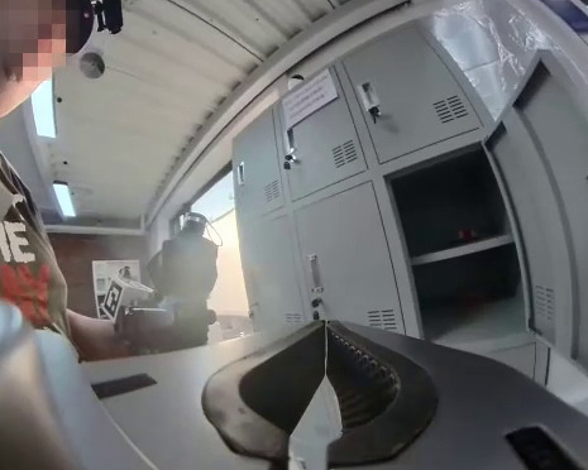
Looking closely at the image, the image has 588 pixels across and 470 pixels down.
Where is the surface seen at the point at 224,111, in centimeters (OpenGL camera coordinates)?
(-71.4, 116.6, -164.6)

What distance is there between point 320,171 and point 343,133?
0.129 m

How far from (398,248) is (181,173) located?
2.859m

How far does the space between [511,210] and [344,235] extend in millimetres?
395

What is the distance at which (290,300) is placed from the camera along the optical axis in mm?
617

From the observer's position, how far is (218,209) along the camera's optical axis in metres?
2.463

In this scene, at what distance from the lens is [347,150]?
1.585 ft

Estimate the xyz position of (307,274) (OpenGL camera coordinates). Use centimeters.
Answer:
(4.0, -12.0, -56.8)

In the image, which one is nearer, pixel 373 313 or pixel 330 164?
pixel 373 313

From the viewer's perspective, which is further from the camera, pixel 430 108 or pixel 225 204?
pixel 225 204

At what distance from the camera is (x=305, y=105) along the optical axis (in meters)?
0.583

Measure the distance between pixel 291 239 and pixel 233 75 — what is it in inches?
69.35

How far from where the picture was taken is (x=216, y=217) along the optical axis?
247.8cm

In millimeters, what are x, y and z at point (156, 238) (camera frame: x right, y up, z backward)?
(-2681, -86, -3453)

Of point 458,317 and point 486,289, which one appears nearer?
point 458,317

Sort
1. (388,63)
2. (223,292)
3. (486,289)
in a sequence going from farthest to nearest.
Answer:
(223,292) → (486,289) → (388,63)

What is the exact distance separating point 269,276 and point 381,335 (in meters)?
0.616

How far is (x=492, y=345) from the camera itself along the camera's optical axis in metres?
0.242

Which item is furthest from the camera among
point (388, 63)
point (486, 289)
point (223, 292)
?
point (223, 292)

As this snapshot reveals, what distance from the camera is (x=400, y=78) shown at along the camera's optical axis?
14.56 inches

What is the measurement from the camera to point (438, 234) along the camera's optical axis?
1.964ft

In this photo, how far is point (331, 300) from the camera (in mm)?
513

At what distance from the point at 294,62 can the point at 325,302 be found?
1688mm
